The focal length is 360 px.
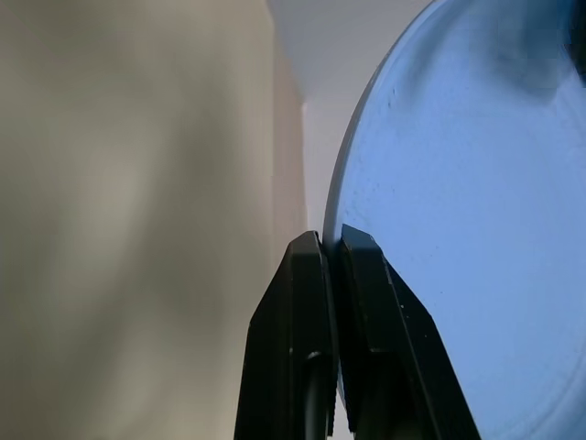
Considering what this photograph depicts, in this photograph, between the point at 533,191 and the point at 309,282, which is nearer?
the point at 309,282

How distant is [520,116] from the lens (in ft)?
0.478

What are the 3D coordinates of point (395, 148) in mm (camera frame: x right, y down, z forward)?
(33, -22, 113)

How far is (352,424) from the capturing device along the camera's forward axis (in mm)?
68

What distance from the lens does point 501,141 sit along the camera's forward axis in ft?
0.465

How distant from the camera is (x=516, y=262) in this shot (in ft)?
0.471

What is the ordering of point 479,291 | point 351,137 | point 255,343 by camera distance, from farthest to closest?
point 479,291, point 351,137, point 255,343

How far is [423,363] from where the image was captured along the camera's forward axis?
6.0 centimetres

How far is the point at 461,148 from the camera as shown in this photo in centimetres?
13.1

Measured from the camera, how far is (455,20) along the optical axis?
11.1cm

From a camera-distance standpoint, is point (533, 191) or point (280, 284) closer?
point (280, 284)

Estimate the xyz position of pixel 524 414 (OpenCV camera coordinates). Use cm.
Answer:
(8.9, 7.4, 13.6)

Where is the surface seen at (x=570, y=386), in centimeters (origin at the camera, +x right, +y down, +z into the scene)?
(11.8, 6.9, 15.0)

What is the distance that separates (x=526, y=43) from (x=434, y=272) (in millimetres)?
93

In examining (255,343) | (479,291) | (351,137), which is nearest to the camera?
(255,343)

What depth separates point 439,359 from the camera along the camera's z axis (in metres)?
0.061

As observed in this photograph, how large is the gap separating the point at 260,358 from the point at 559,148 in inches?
6.52

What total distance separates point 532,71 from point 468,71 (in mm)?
38

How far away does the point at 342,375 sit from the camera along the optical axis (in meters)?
0.070

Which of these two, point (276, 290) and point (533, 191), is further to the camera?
point (533, 191)

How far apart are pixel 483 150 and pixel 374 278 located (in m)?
0.096

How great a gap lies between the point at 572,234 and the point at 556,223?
13mm

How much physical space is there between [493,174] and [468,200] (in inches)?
0.76
